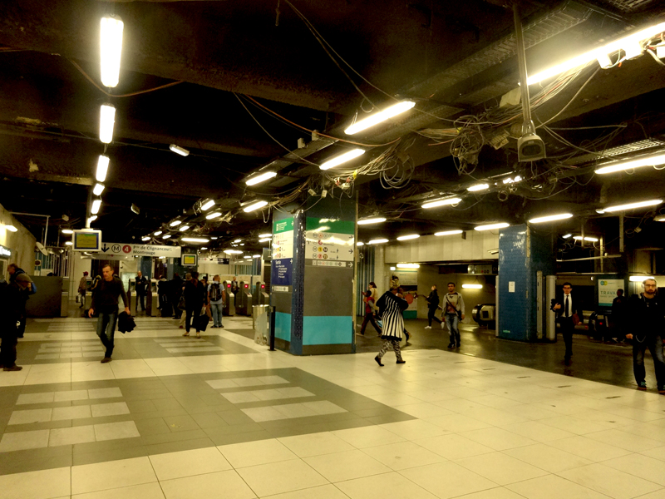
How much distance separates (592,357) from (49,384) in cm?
1042

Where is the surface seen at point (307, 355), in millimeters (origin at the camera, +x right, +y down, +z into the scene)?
(-493, 2131, 8984)

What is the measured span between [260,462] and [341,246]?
6.32 m

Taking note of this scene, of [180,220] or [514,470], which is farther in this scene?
[180,220]

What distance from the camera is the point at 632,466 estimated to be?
12.4ft

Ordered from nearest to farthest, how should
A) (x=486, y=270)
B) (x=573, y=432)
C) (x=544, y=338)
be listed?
1. (x=573, y=432)
2. (x=544, y=338)
3. (x=486, y=270)

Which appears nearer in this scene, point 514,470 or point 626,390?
point 514,470

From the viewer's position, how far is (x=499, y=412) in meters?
5.27

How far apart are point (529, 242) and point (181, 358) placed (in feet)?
32.8

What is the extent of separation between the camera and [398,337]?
8070 millimetres

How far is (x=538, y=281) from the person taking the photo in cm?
1299

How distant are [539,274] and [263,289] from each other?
368 inches

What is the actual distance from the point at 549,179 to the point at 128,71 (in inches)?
275

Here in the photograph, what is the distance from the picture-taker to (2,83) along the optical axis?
5.70 meters

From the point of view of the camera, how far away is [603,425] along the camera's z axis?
193 inches

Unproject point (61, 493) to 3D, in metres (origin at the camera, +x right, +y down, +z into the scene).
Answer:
(-1.81, 1.63, 2.99)

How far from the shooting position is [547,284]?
42.8 feet

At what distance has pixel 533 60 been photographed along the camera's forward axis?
3.96 metres

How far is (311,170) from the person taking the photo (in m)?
8.25

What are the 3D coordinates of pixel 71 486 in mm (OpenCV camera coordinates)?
(-1809, 1642, 3102)

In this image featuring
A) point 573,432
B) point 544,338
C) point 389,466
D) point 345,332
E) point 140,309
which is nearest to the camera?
point 389,466

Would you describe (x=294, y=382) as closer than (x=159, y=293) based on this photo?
Yes

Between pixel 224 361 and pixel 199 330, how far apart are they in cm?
350
